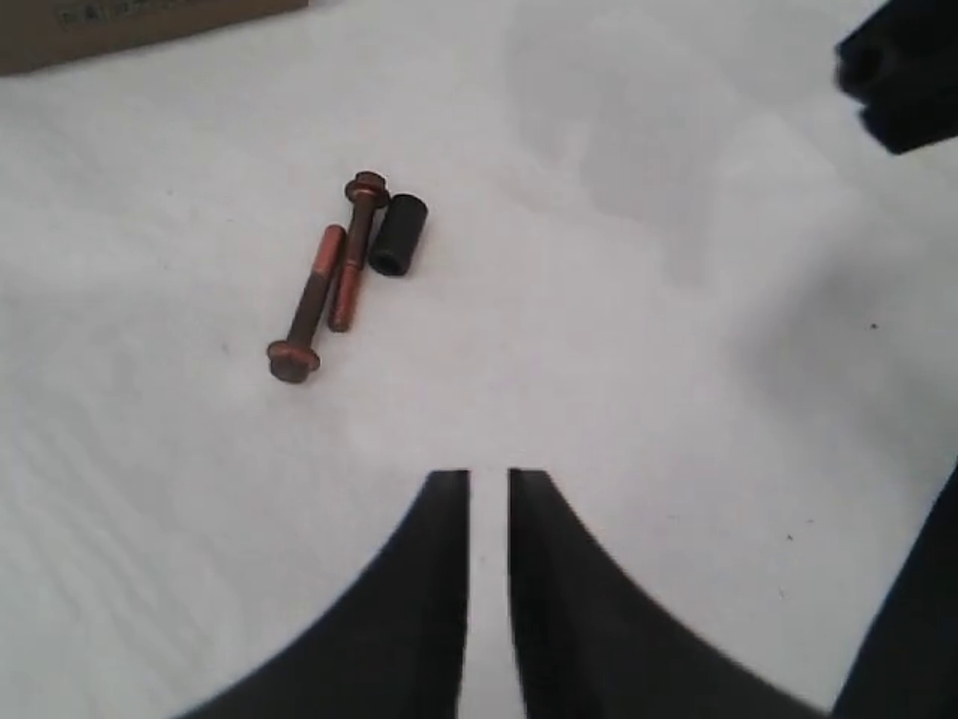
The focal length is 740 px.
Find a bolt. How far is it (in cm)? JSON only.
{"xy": [367, 193], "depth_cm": 32.4}
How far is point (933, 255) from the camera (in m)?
0.415
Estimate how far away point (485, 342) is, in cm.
32.1
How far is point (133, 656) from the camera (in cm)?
23.7
